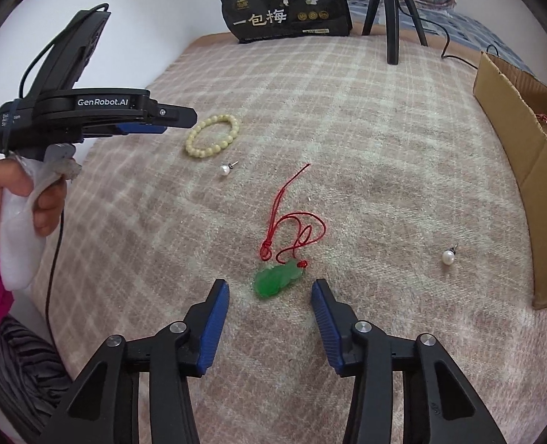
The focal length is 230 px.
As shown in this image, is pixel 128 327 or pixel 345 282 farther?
pixel 128 327

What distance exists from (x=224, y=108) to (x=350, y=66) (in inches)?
6.50

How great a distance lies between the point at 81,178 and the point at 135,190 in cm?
21.4

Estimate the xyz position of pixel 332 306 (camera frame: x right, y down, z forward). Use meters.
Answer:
(0.026, 0.036, 0.090)

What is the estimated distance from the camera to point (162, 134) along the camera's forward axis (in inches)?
9.57

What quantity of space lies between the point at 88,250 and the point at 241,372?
22.6cm

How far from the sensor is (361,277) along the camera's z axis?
116 millimetres

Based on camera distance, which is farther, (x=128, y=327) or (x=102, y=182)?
(x=102, y=182)

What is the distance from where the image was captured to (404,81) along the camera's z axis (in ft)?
0.604

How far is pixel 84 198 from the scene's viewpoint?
0.251m

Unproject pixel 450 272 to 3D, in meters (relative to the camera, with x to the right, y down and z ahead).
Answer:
(0.105, 0.029, 0.100)

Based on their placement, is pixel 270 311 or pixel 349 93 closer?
pixel 270 311

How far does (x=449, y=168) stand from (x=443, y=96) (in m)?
0.114

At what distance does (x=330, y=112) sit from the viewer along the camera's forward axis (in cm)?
18.2

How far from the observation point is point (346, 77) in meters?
0.207

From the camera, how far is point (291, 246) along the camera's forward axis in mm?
136

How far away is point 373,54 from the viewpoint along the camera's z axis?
0.225 metres

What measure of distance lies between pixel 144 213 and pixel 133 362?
16.3 cm

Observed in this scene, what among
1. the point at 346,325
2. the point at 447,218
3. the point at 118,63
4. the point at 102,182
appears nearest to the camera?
the point at 346,325

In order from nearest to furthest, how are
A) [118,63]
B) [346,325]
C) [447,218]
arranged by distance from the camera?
[346,325] → [447,218] → [118,63]

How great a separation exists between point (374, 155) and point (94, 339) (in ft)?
0.981

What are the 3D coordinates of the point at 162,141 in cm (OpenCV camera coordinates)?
(-13.2, -9.7, 23.4)

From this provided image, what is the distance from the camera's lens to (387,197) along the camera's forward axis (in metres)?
0.133
